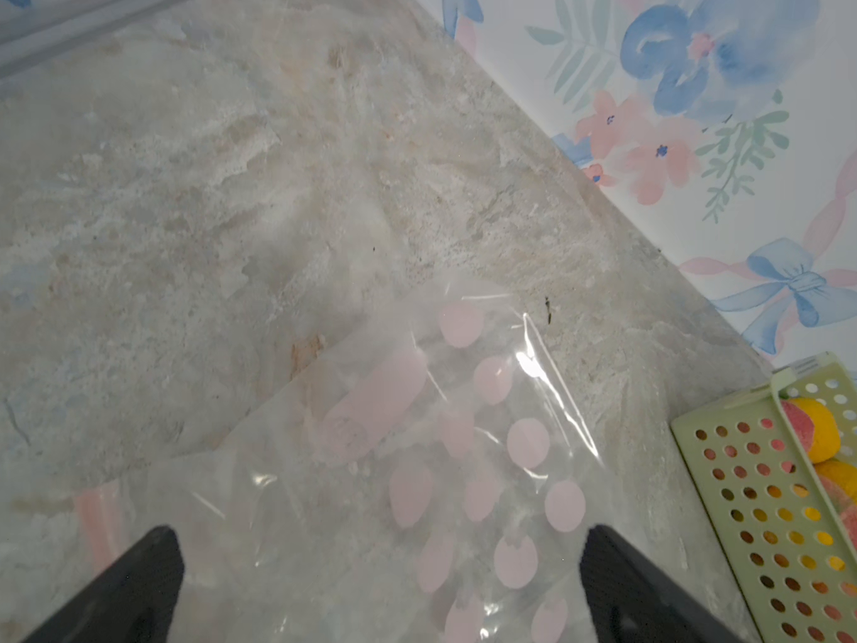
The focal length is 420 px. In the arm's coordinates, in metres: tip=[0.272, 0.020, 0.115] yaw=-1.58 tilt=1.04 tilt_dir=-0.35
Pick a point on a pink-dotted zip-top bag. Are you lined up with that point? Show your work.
Pink-dotted zip-top bag: pixel (475, 475)
Going straight down, the gripper lands at: (255, 539)
Offset right in the picture ~ 0.125 m
Offset up in the picture ~ 0.032 m
Picture right, in the arm's axes = (cos(yaw), sin(yaw)) = (cos(-1.58), sin(-1.58)) = (-0.009, -1.000)
Picture up, in the arm's axes = (-sin(yaw), cos(yaw)) = (1.000, -0.009)
Move = offset right * picture right + offset up * picture up = 0.125 * (-0.009, -1.000) + 0.032 * (1.000, -0.009) = (0.031, -0.125) m
New position = tip + move = (0.272, 0.020) + (0.031, -0.125) = (0.303, -0.105) m
Distance to move = sqrt(0.031**2 + (-0.125)**2) = 0.129 m
Lined up (within 0.02 m)? 0.129 >= 0.02, so no
